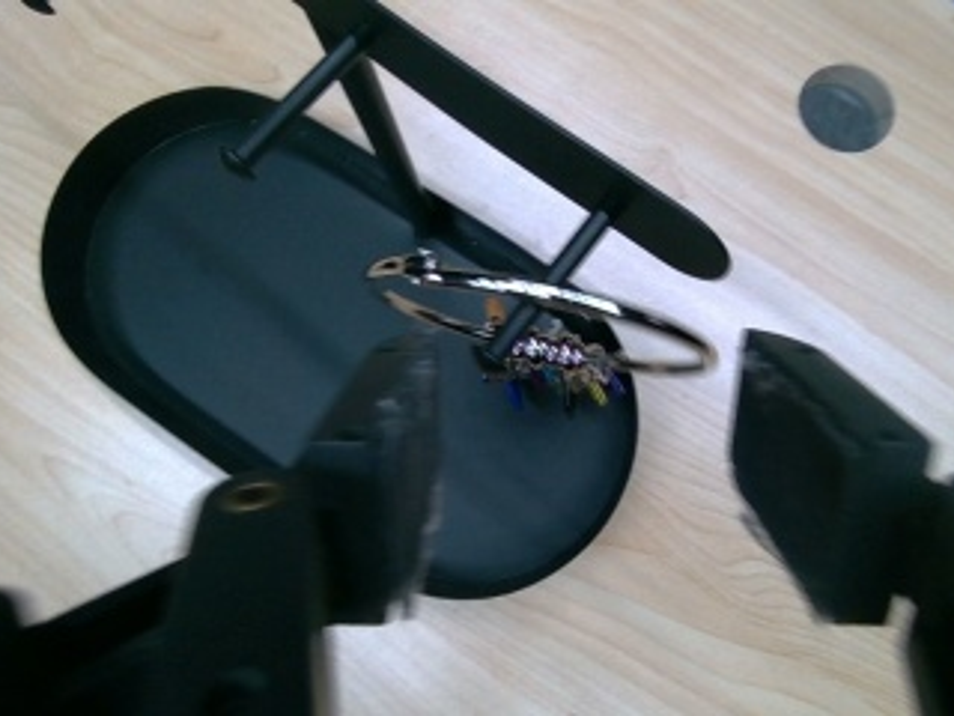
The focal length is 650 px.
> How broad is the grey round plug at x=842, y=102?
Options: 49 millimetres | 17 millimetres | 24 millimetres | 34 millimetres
49 millimetres
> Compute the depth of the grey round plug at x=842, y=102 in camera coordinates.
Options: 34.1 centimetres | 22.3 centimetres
34.1 centimetres
